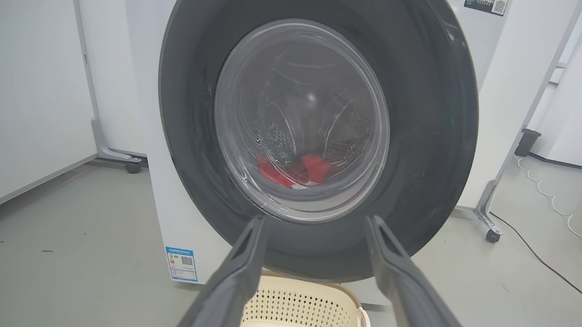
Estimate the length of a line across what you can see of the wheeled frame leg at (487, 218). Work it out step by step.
True span ≈ 23.7 cm
Endpoints: (484, 189), (490, 242)
Span in the image = √((490 − 484)² + (242 − 189)²) = 53 px
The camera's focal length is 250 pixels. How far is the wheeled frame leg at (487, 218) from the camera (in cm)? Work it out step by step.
Distance from the camera = focal length × true span ÷ span in the image = 250 × 23.7 ÷ 53 = 111.8 cm
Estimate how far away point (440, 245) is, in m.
1.005
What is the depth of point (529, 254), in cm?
102.4
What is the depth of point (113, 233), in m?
0.666
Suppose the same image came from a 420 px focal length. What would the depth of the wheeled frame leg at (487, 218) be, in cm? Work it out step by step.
Distance from the camera = focal length × true span ÷ span in the image = 420 × 23.7 ÷ 53 = 187.8 cm
